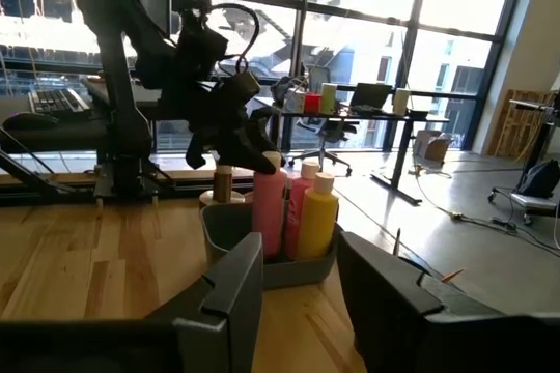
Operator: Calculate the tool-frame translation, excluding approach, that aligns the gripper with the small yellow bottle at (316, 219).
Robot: right: 4.9 cm, down: 15.3 cm
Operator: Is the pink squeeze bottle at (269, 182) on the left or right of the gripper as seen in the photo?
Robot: left
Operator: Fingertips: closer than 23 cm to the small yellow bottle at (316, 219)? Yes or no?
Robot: no
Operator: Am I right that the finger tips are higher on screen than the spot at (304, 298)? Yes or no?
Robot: yes
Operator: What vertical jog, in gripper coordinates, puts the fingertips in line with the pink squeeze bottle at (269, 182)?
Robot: down: 11.5 cm
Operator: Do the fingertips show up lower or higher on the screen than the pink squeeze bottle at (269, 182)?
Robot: lower
